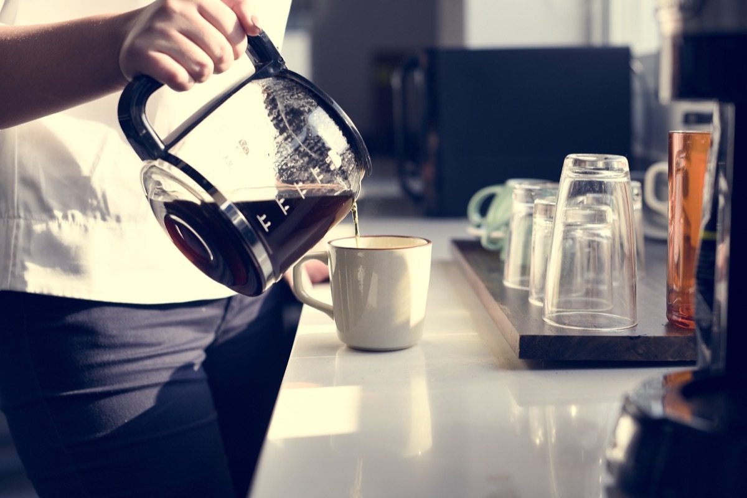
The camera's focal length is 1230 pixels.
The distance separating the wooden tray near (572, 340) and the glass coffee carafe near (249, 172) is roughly 0.297 m.
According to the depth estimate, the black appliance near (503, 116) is 1.803 m from the camera.
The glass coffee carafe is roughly 0.176 m across.
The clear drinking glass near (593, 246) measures 0.072 m across.
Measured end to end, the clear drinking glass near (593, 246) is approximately 0.149 m.
